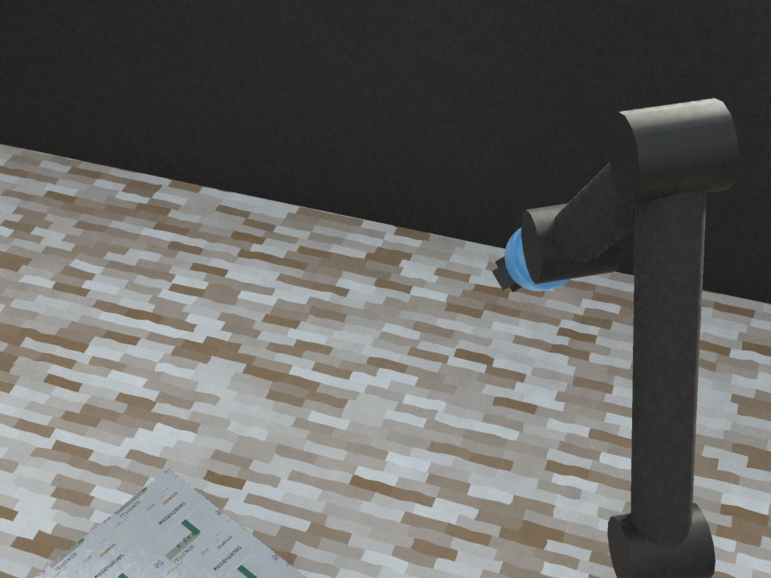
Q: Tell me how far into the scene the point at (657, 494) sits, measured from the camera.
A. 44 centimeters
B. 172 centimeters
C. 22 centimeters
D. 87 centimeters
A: D. 87 centimeters
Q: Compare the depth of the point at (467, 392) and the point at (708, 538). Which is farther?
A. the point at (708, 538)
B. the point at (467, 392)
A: B. the point at (467, 392)
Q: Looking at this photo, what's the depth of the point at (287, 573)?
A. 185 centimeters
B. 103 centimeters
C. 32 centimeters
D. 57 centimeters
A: B. 103 centimeters
